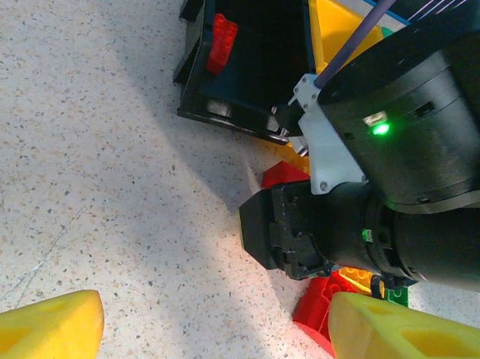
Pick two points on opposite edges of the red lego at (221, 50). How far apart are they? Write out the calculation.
True size ≈ 6.5 cm
Edges: (217, 75), (227, 20)
Size in the image = √((227 − 217)² + (75 − 20)²) = 56 px
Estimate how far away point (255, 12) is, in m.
0.386
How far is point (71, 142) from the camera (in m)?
0.269
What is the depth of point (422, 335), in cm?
6.9
